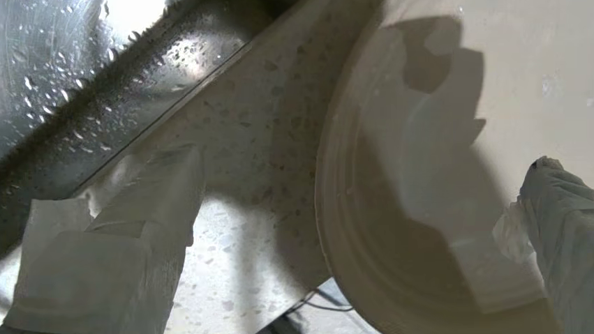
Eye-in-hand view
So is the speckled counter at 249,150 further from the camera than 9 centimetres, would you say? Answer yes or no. Yes.
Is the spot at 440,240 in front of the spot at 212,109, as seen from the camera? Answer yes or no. No.
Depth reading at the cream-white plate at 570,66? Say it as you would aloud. Eighteen centimetres.
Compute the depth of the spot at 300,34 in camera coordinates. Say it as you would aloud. Sixteen centimetres.
